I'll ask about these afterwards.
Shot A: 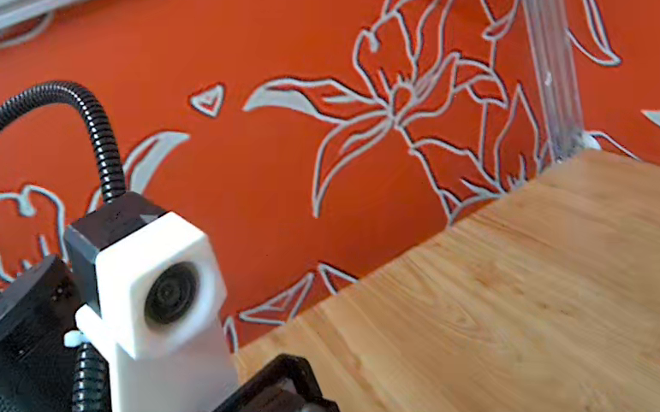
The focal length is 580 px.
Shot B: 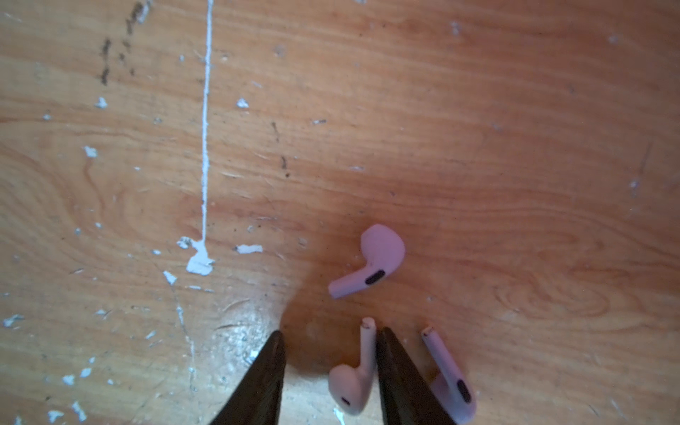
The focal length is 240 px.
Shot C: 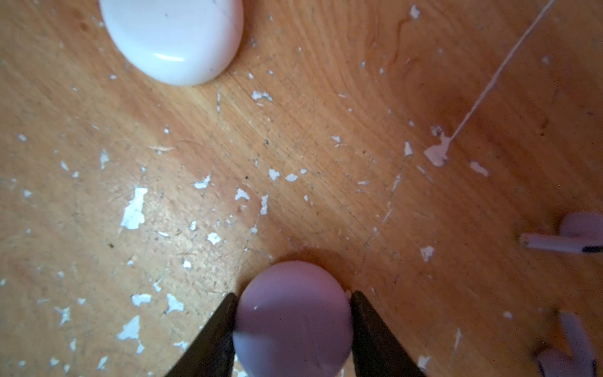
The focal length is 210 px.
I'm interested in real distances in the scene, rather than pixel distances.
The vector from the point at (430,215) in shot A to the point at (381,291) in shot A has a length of 17 centimeters.
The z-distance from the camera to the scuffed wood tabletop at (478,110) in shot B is 9 centimeters.
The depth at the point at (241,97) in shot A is 66 centimeters.
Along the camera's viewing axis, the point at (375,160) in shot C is 10 centimeters out.
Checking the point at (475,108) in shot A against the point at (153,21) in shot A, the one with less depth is the point at (153,21) in shot A.
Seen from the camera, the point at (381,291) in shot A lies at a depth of 71 centimeters.
